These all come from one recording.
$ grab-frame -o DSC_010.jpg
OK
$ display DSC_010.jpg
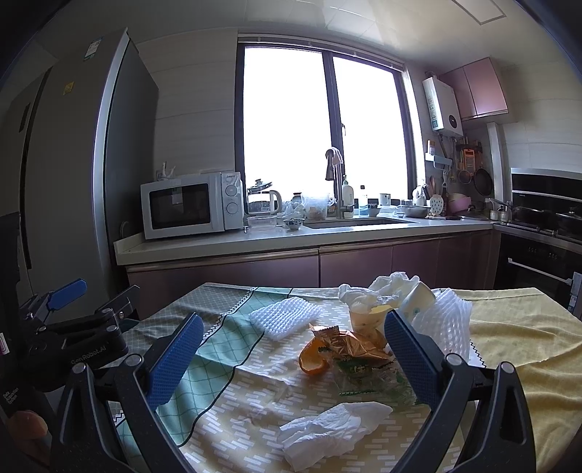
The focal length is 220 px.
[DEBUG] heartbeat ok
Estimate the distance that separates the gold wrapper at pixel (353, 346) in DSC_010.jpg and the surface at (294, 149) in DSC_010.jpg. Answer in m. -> About 1.408 m apart.
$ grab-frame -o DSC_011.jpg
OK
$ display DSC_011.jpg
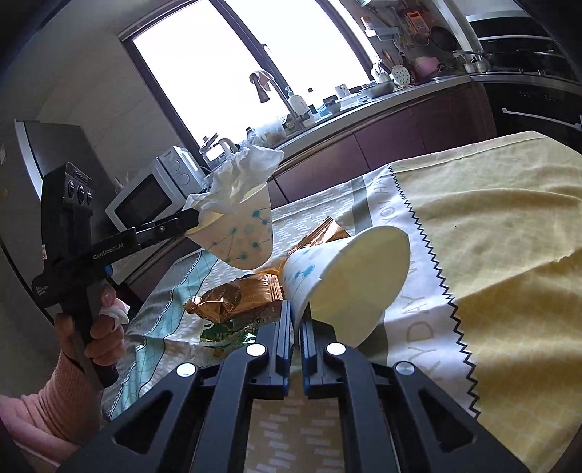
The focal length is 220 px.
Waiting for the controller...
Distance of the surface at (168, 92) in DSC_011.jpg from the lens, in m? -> Approximately 0.983 m.
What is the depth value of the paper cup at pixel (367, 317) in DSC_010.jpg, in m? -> Somewhere near 0.265 m.
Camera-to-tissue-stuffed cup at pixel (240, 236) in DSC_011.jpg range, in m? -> Depth: 0.212 m.
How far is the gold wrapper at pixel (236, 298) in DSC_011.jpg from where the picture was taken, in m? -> 0.209 m, roughly.
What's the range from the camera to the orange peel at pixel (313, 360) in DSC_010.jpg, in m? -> Its depth is about 0.251 m.
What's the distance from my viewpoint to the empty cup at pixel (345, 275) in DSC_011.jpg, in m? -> The camera is 0.149 m from the empty cup at pixel (345, 275) in DSC_011.jpg.
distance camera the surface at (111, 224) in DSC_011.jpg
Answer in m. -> Approximately 0.836 m.
